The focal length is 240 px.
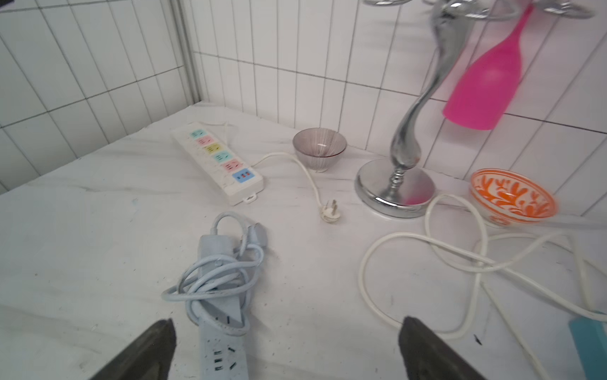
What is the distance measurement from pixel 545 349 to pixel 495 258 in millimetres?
119

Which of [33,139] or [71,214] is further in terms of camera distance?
[33,139]

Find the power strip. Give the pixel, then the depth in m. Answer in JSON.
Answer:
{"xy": [222, 362], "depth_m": 0.232}

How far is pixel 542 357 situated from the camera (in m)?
0.288

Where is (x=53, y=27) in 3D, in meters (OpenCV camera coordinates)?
(-0.523, -0.317, 0.466)

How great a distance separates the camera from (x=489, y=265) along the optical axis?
0.361 meters

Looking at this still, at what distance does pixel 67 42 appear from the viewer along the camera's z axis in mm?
491

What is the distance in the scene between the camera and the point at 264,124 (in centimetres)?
69.2

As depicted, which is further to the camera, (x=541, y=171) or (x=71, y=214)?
(x=541, y=171)

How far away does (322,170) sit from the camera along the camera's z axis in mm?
518

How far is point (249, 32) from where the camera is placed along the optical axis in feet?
2.013

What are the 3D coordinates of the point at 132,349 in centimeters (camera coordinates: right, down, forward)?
(-5.6, 4.9, 7.2)

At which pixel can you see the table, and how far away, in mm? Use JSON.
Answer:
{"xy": [64, 242], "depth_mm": 360}

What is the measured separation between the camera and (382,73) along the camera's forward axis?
50.4cm

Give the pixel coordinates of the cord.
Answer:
(212, 280)

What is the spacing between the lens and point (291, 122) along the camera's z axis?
2.239 feet

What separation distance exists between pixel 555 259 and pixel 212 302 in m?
0.504

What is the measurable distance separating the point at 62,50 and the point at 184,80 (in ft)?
1.032

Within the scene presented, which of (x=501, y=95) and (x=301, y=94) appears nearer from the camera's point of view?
(x=501, y=95)

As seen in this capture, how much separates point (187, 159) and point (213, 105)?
0.987 ft
